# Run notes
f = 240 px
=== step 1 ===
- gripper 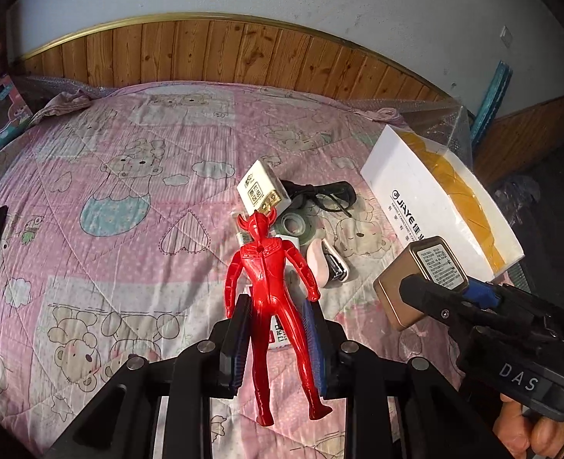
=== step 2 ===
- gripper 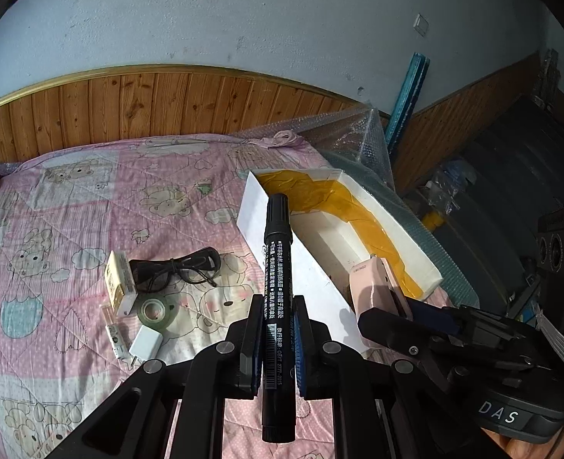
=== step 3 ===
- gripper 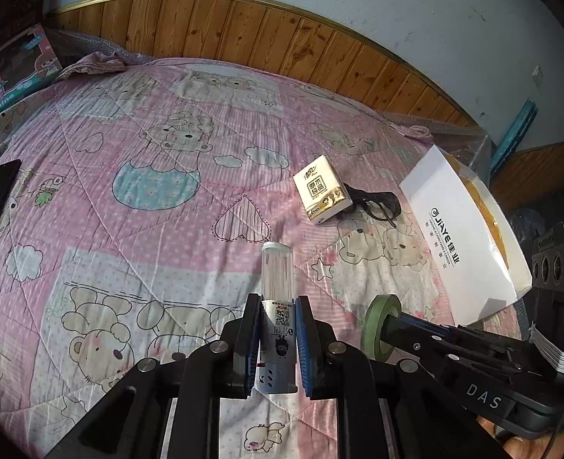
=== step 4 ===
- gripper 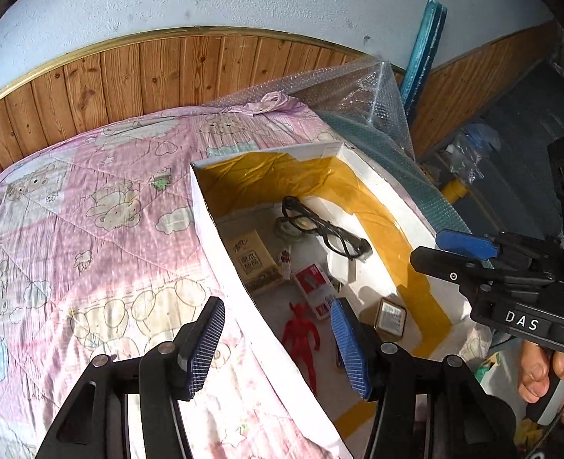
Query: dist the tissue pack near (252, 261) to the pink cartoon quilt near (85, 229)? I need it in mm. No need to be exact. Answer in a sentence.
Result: That's roughly 272 millimetres.
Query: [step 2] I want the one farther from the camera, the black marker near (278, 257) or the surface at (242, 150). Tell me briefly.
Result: The surface at (242, 150).
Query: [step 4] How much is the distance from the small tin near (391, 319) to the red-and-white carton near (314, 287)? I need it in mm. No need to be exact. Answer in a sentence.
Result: The distance is about 104 millimetres.
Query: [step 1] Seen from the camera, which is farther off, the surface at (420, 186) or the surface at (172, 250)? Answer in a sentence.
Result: The more distant is the surface at (420, 186).
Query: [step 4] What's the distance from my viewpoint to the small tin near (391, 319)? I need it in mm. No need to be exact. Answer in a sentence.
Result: Its depth is about 247 millimetres.
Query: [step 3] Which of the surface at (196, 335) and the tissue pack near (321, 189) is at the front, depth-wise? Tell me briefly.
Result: Should be the surface at (196, 335).
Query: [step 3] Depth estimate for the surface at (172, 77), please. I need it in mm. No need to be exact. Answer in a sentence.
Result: The surface at (172, 77) sits about 421 millimetres away.
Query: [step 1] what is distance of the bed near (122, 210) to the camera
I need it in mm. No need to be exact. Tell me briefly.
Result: Close to 267 millimetres.
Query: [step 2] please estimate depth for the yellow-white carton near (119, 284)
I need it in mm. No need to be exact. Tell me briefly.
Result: Looks like 236 millimetres.
